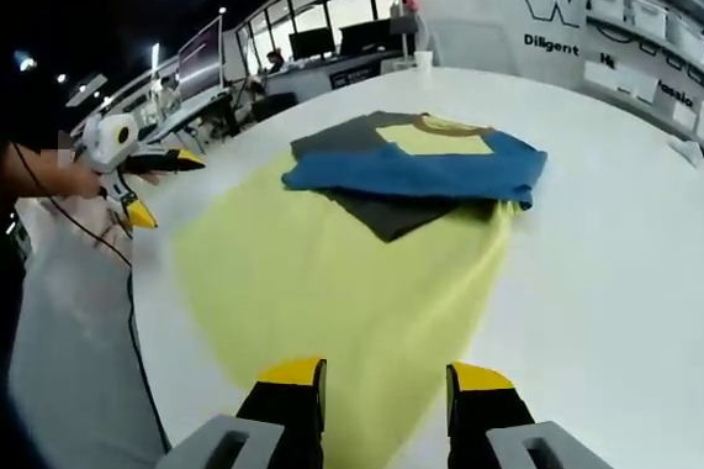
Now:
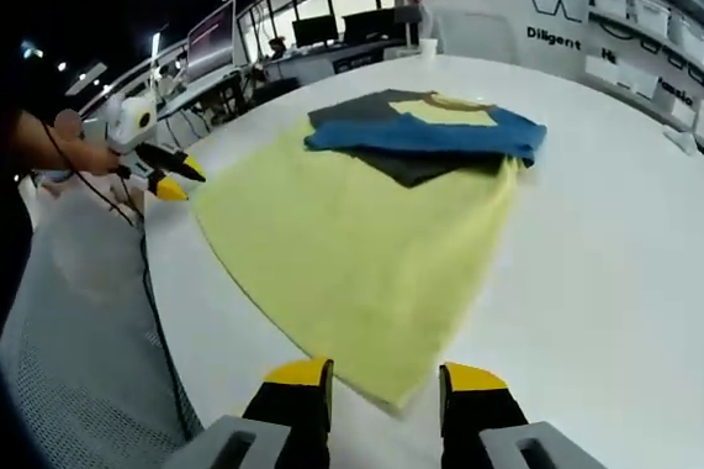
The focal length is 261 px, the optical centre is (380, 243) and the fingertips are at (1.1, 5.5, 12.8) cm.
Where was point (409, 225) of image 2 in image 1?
[385, 292]
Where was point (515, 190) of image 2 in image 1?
[510, 239]
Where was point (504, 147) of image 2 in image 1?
[498, 190]
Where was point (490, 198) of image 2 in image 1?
[480, 252]
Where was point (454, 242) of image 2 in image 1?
[436, 312]
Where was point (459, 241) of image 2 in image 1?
[442, 310]
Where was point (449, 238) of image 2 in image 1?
[431, 308]
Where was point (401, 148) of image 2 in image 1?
[381, 191]
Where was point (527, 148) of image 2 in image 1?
[523, 189]
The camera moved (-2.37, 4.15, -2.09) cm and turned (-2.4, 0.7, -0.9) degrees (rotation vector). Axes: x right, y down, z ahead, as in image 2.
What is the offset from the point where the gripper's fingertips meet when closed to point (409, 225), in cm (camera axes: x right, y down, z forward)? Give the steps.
Same point in image 1: (385, 292)
Lens distortion: small
Without the rotation = (385, 292) rotated by (2.4, -0.7, 0.9) degrees = (381, 281)
Disparity in y = 281 - 225 = 56 px
Pixels from centre = 281 - 243 = 38 px
Depth = (focal length * move down - pixels from centre * move ahead) / disparity = (261 * 4.15 - 38 * (-2.09)) / 56 = (1083.15 - (-79.42)) / 56 = 1162.57 / 56 = 20.8 cm
Right of the camera = (x - centre x) * depth / focal length = (409 - 380) * 20.8 / 261 = 2.3 cm
Down from the camera = (y - centre y) * depth / focal length = (225 - 243) * 20.8 / 261 = -1.4 cm
From the fingertips = (right, down, depth) - fingertips = (2.3, -1.4, 20.8) - (1.1, 5.5, 12.8) = (1.2, -6.9, 8.0) cm
Between the fingers? no
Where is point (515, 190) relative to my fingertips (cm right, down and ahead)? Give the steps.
Same point in image 1: (510, 239)
Lens distortion: too large to triangulate
Depth ≈ 21.8 cm
Right of the camera ≈ 12.7 cm
Down from the camera ≈ -4.9 cm
From the fingertips = (right, down, depth) - fingertips = (12.7, -4.9, 21.8) - (1.1, 5.5, 12.8) = (11.6, -10.4, 9.0) cm
Between the fingers? no
